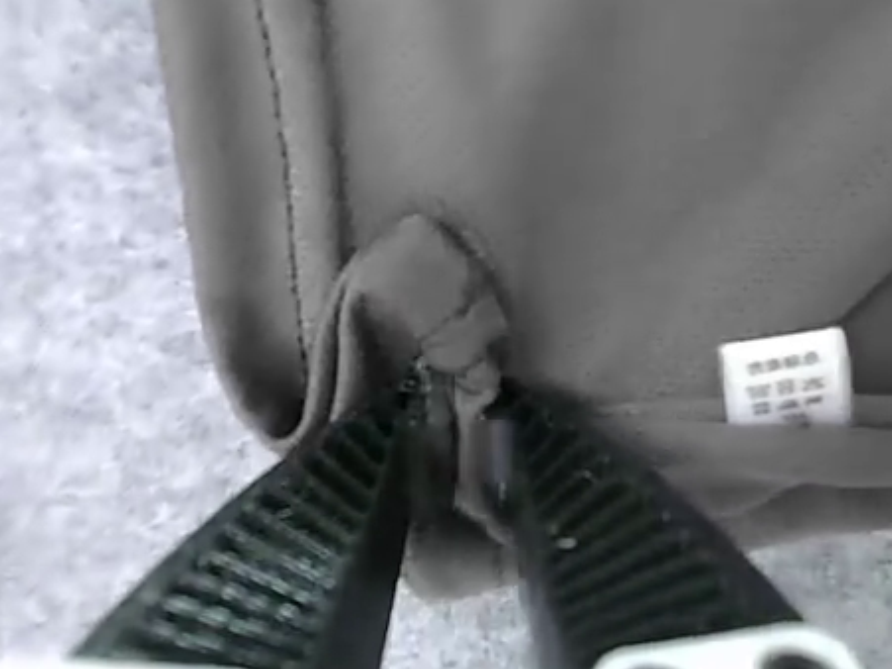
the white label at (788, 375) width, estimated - 0.017 meters
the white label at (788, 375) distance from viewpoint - 0.119 meters
